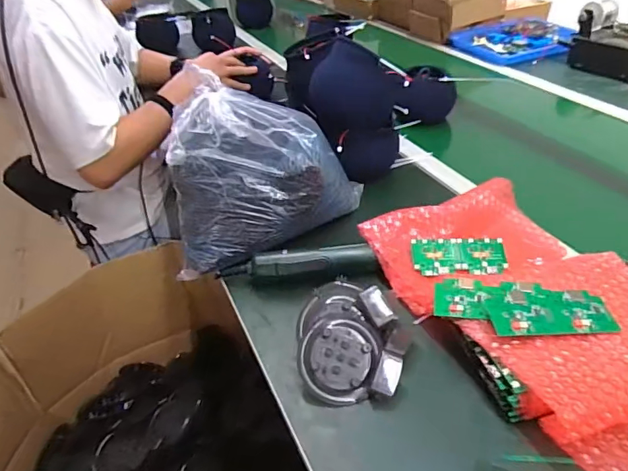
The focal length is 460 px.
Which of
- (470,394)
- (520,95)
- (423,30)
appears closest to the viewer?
(470,394)

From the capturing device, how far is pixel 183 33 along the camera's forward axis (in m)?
1.500

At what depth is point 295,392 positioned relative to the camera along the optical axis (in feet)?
1.568

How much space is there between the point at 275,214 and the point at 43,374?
0.566 meters

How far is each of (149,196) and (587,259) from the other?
33.36 inches

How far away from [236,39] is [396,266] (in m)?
1.210

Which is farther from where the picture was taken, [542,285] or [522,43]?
[522,43]

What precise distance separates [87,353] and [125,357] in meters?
0.081

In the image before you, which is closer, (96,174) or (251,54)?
(96,174)

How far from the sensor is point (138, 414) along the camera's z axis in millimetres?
939

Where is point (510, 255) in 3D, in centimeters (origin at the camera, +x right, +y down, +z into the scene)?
(25.0, 2.5, 58.3)

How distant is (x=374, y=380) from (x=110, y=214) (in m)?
0.737

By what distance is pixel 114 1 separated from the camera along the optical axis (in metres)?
1.935

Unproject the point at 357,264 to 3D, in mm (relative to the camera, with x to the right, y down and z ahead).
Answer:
(56, 37, 585)

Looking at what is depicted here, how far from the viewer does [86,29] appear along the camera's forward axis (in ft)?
2.777

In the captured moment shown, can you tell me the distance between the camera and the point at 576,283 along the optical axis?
487mm

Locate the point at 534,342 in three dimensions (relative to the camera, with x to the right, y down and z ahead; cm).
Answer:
(20.9, 10.1, 43.5)

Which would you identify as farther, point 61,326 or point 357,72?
point 61,326

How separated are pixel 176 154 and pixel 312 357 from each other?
30.5 centimetres

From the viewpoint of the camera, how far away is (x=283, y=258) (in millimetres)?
594

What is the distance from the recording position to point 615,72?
109.4 centimetres

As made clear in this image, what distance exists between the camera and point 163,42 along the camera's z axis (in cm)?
147.6

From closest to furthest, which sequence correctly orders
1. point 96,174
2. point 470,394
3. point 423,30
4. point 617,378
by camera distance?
point 617,378 < point 470,394 < point 96,174 < point 423,30
